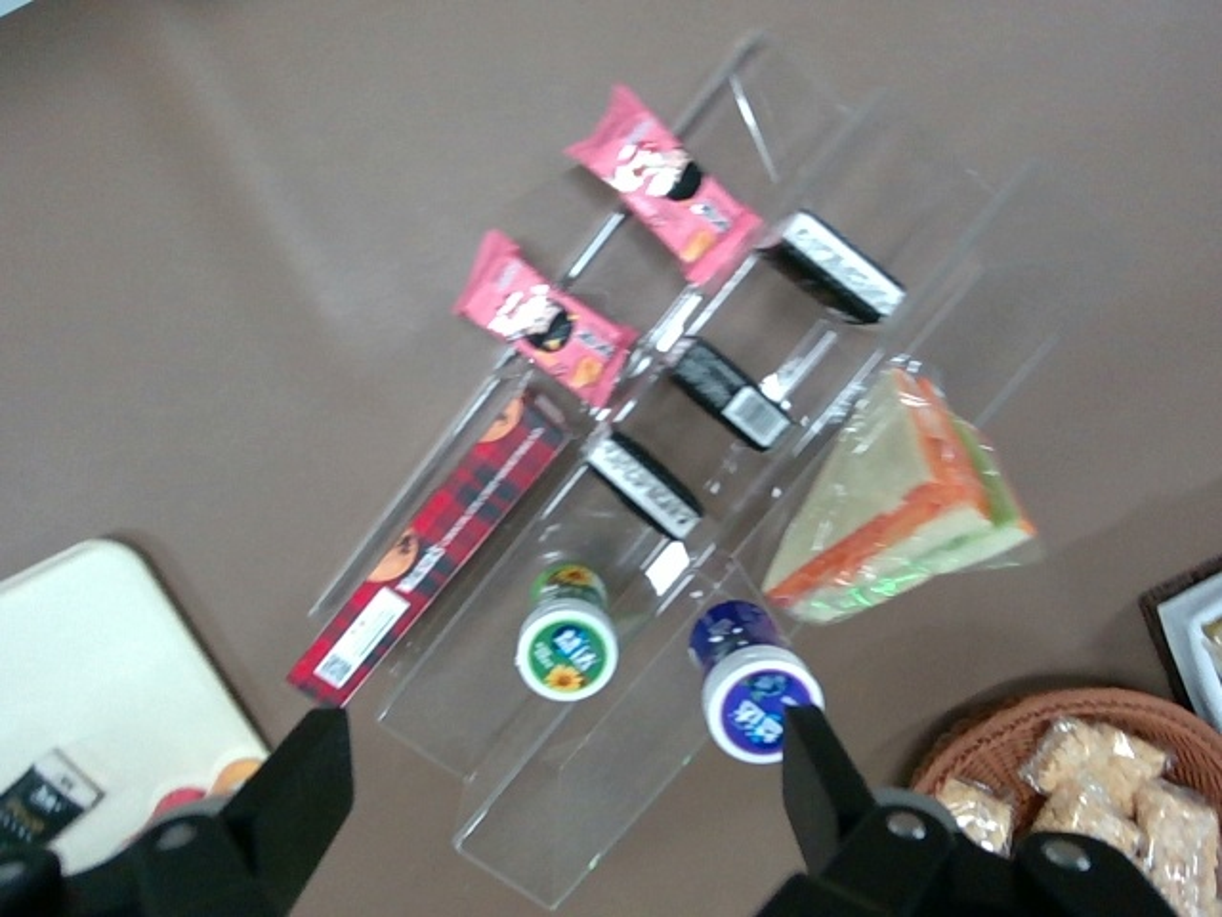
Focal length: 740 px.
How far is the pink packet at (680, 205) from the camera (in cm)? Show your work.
Real size ~ 12.3 cm
Edge pixels: (599, 125), (736, 260)
Apparent size = sqrt((736 - 599)**2 + (260 - 125)**2) = 192 px
Depth = focal length * real size / apparent size = 740 * 12.3 / 192 = 47.4 cm
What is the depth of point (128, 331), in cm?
52.8
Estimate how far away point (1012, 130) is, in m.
0.526
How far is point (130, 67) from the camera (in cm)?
49.6
